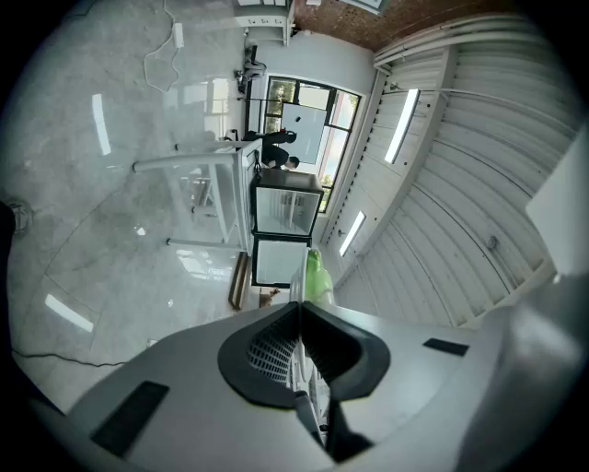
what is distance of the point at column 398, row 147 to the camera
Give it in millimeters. 1521
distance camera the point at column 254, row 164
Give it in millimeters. 875
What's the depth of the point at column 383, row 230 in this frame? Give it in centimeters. 233
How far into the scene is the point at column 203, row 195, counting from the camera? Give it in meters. 1.46
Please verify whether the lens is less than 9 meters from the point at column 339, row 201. Yes.
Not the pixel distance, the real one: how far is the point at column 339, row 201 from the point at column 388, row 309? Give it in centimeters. 309
